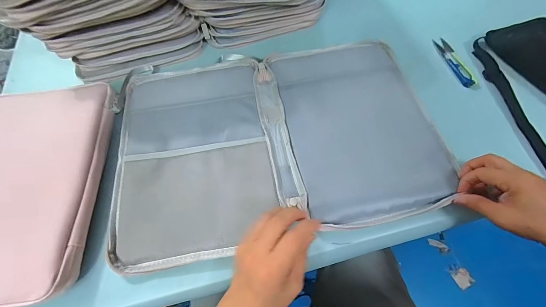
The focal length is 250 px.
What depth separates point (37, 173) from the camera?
336 millimetres

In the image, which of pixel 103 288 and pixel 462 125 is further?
pixel 462 125

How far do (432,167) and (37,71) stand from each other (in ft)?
2.380

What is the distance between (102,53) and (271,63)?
293mm

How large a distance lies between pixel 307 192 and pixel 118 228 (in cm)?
24.8

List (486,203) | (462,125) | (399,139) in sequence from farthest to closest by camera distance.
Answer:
(462,125) → (399,139) → (486,203)

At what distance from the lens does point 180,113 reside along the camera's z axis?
39.9 cm

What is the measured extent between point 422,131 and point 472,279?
0.893 m

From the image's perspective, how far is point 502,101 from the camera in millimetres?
392

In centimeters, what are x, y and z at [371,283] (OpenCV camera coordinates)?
(16.7, 22.1, 42.1)

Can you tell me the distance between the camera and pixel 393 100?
15.72 inches

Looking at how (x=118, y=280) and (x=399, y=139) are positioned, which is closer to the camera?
(x=118, y=280)

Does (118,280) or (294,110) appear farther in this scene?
(294,110)

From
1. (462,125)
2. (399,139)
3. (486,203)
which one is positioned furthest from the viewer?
(462,125)

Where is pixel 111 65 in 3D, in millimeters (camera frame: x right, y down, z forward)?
(-287, -156, 441)

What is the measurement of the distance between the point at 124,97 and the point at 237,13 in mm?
235

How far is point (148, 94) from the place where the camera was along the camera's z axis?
0.416 metres

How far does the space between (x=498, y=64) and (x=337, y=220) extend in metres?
0.399

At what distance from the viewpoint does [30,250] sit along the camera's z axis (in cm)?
30.0

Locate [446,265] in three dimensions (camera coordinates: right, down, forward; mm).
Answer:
(667, 430, 952)

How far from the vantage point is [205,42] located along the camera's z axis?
0.475 metres

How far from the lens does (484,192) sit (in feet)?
1.104

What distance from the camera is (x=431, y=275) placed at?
1047 millimetres
